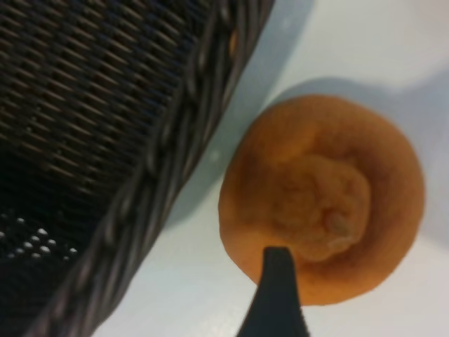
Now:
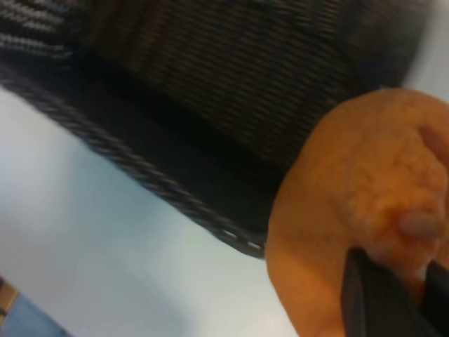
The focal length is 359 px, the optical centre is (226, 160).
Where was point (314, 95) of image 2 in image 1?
[168, 83]
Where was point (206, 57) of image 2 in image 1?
out of view
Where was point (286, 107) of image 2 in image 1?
[125, 105]
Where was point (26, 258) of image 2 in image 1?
out of view
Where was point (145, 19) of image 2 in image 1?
out of view
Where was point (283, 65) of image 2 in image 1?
[115, 37]
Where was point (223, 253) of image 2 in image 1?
out of view
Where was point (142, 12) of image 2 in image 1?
out of view
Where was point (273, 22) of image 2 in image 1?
out of view
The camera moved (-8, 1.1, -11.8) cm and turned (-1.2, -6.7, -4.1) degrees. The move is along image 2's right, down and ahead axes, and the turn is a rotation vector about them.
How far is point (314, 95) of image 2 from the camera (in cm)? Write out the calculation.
Same point in image 1: (168, 83)
Lens distortion: small
Corrected for the turn = (168, 83) rotated by (1.2, 6.7, 4.1) degrees = (216, 74)
Parallax in x = 216 - 314 = -98 px
Pixels from centre = 216 - 226 = -10 px
Depth = (focal length × move right - pixels from centre × move ahead) / parallax = (359 × (-8) - (-10) × (-11.8)) / (-98) = (-2872 - 118) / (-98) = -2990 / (-98) = 30.5 cm
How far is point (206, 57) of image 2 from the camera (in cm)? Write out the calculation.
Same point in image 1: out of view, so can't triangulate
Estimated depth ≈ 33.1 cm
